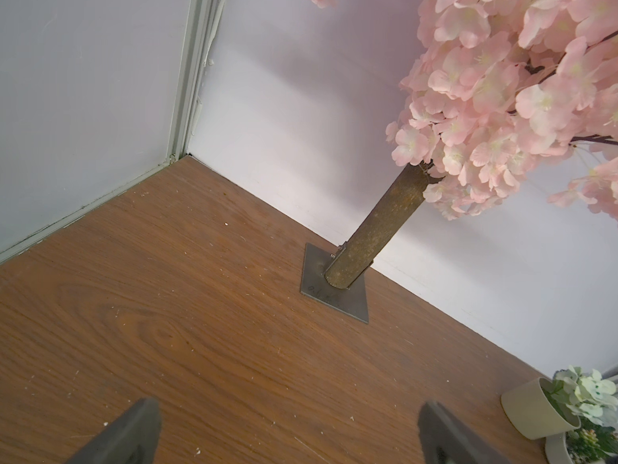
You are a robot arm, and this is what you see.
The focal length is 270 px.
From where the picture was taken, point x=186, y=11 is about four hundred sixty-seven millimetres away.
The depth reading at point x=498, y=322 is seven hundred twenty-nine millimetres.
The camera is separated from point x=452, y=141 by three hundred millimetres.
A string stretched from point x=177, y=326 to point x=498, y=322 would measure seven hundred eighty millimetres.
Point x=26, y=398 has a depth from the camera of two hundred ten millimetres.
